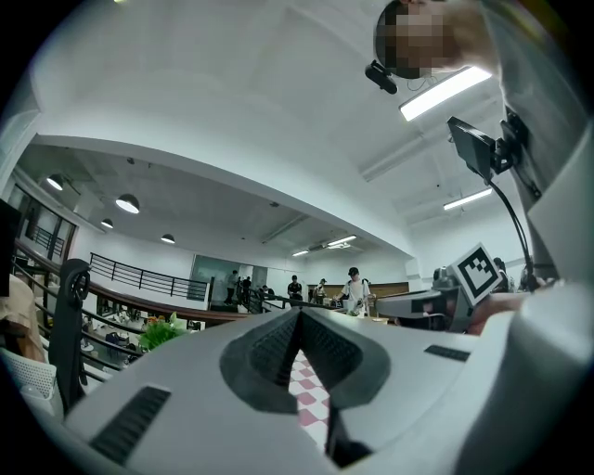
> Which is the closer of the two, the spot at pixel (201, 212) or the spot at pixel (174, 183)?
Of the spot at pixel (201, 212) and the spot at pixel (174, 183), the shallower in depth is the spot at pixel (174, 183).
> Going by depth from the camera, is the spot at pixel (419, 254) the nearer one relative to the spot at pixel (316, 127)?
Nope
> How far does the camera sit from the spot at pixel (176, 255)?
The z-distance from the camera to the spot at pixel (176, 255) is 4.87 meters.
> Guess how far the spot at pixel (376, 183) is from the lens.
The estimated depth of the spot at pixel (376, 183) from the camera is 2.83 meters.
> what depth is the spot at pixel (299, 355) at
The picture puts the spot at pixel (299, 355) at a depth of 0.80 meters.
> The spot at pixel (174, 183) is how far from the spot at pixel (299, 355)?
The real-world distance between the spot at pixel (299, 355) and the spot at pixel (174, 183) is approximately 4.73 meters.
